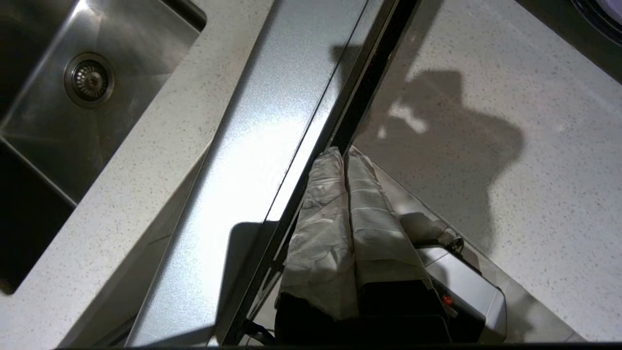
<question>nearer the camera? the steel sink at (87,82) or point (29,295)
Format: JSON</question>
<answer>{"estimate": "point (29,295)"}</answer>
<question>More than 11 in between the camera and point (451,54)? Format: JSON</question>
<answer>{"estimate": true}</answer>
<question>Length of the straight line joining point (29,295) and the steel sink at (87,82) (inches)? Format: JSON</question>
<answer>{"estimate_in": 17.3}</answer>
